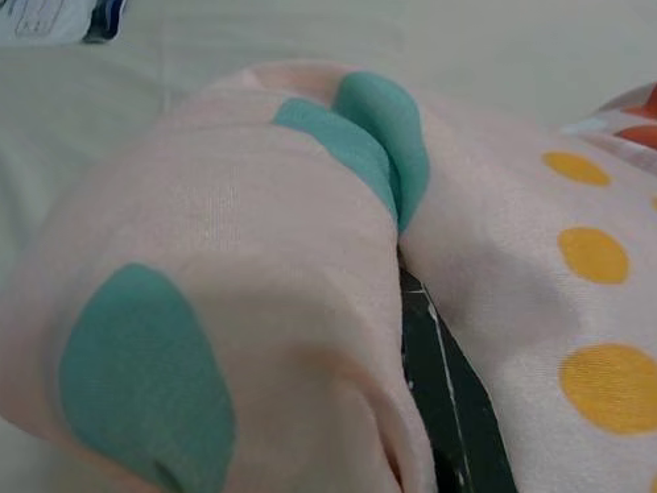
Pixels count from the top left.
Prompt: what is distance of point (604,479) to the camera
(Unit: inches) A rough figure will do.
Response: Estimated at 3 inches.

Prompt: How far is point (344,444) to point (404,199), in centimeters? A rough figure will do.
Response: Close to 6 centimeters.

